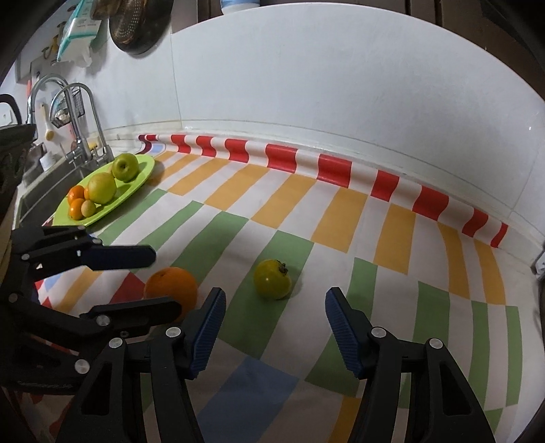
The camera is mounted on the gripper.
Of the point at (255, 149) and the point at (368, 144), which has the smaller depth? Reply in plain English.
For the point at (255, 149) versus the point at (368, 144), closer to the camera is the point at (368, 144).

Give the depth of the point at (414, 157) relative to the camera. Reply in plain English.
The distance from the camera to the point at (414, 157) is 210 mm.

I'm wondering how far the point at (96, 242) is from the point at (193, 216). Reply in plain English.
A string stretched from the point at (193, 216) to the point at (96, 242) would measure 121 mm.

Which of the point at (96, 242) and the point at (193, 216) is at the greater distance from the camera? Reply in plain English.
Of the point at (96, 242) and the point at (193, 216), the camera is farther from the point at (193, 216).

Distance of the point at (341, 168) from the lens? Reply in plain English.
Looking through the camera, the point at (341, 168) is about 244 mm away.

